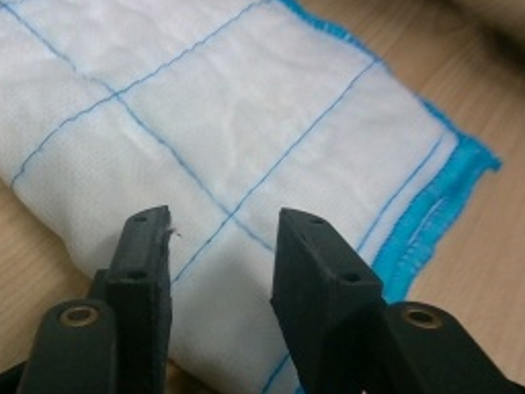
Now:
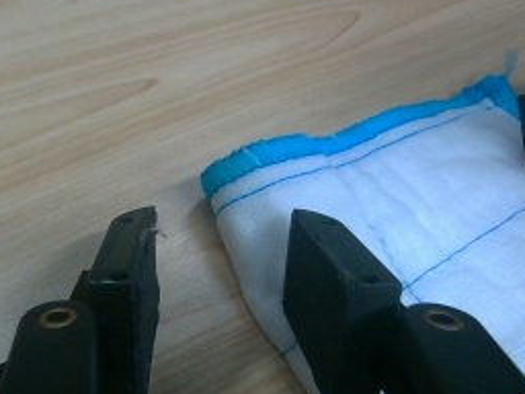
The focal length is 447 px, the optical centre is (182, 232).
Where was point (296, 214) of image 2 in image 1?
on the gripper
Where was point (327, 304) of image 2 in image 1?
on the gripper
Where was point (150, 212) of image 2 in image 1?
on the gripper
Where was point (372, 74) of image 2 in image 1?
out of view
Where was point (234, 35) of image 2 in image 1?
out of view
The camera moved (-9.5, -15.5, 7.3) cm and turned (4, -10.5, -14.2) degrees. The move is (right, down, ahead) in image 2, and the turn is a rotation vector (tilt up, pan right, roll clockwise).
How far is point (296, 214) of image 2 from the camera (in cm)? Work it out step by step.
Match in image 1: it moves with the camera, so can't triangulate
Depth ~ 9.2 cm
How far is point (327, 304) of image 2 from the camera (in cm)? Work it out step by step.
Match in image 1: it moves with the camera, so can't triangulate
Depth ~ 7.6 cm
